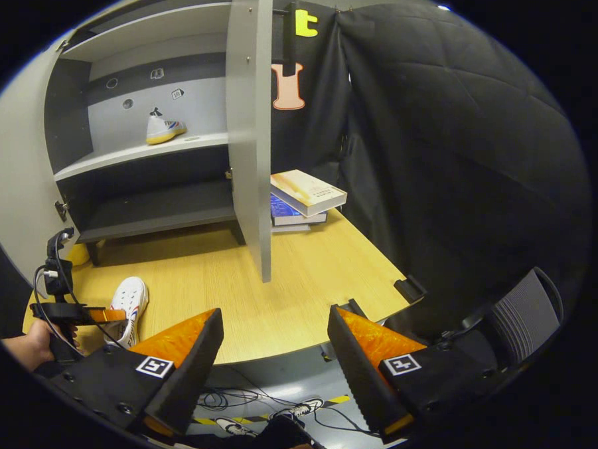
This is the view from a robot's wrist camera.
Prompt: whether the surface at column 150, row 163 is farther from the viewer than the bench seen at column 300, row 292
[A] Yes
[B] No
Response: A

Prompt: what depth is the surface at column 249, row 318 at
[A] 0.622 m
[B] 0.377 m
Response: B

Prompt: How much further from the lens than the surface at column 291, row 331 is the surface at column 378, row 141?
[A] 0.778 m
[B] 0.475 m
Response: B

